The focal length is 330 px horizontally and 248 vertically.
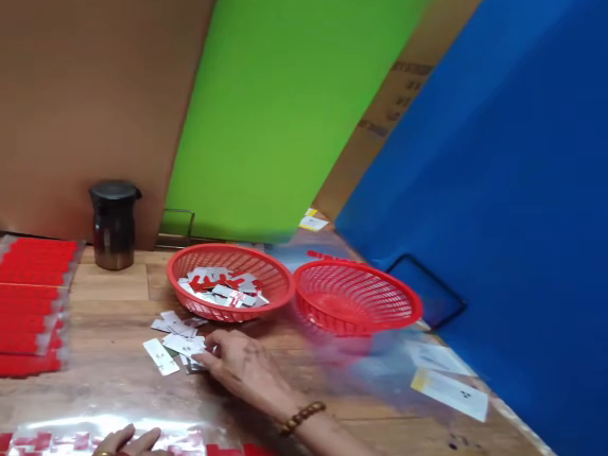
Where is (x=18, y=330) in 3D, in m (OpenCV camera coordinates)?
(-0.350, 0.172, 0.316)

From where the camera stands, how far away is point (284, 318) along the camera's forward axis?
21.24 inches

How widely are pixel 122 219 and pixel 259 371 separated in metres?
0.35

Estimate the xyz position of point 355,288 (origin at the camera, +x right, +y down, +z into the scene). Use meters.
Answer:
(0.081, 0.137, 0.649)

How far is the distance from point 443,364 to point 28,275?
642mm

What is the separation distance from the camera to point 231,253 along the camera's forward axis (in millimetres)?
580

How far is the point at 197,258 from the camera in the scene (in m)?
0.54

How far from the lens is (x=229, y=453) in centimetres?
30.9

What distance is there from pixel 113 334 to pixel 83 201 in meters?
0.31

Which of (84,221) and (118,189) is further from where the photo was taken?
(84,221)

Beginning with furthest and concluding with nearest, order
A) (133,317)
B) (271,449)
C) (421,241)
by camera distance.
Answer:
(421,241)
(133,317)
(271,449)

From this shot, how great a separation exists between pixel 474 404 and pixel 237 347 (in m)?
0.34

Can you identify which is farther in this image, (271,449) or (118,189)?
(118,189)

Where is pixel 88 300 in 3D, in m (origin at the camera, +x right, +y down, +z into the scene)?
(-0.306, 0.140, 0.423)

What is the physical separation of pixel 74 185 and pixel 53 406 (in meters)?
0.43

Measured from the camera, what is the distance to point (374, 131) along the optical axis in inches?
34.45

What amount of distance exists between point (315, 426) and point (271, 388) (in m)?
0.05

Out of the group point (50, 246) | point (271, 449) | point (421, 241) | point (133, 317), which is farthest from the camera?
point (421, 241)

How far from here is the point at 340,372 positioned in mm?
479

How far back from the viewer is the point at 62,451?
0.23 meters

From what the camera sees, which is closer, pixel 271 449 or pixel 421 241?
pixel 271 449

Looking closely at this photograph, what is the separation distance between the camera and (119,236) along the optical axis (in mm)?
486

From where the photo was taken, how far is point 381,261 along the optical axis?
0.75 metres
